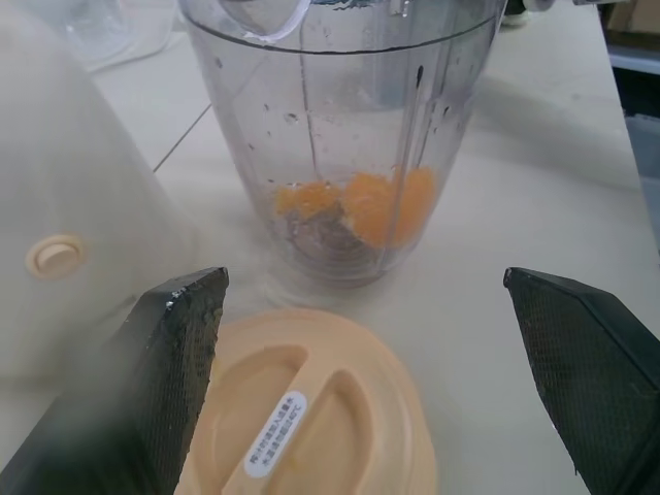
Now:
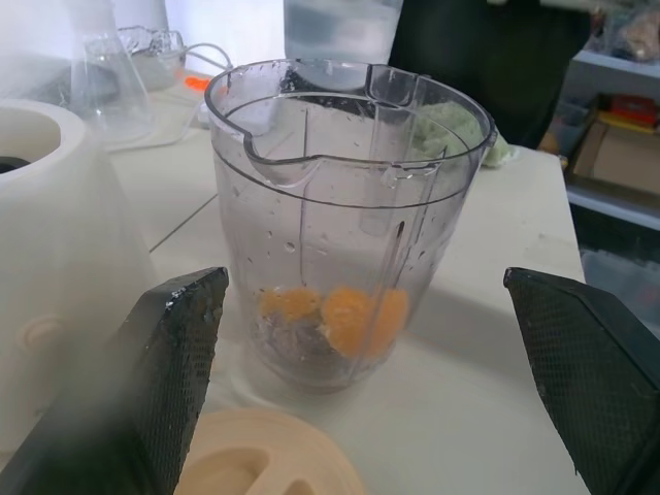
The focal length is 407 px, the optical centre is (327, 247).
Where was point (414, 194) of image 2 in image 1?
[433, 24]
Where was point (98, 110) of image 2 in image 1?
[69, 27]
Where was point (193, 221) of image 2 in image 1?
[193, 132]
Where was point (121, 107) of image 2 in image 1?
[92, 19]
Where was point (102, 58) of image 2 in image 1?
out of view
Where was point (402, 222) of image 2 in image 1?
[421, 66]
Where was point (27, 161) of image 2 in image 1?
out of view
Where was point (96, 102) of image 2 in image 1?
[65, 18]
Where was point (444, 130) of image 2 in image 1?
out of view
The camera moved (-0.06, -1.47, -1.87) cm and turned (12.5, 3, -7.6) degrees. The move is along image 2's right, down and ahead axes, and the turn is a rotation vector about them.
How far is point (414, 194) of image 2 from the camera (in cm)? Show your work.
In image 1: (433, 24)
Lens distortion: small
Without the rotation = (433, 24) rotated by (-12.5, -3, 7.6) degrees = (423, 143)
Disparity in y = 143 - 194 = -51 px
Pixels from centre = 143 - 247 = -104 px
Depth = (focal length * move down - pixels from centre * move ahead) / disparity = (407 * (-1.47) - (-104) * (-1.87)) / (-51) = (-598.29 - 194.48) / (-51) = -792.77 / (-51) = 15.5 cm
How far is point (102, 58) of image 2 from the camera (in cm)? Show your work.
In image 1: out of view, so can't triangulate
Depth: about 48.3 cm
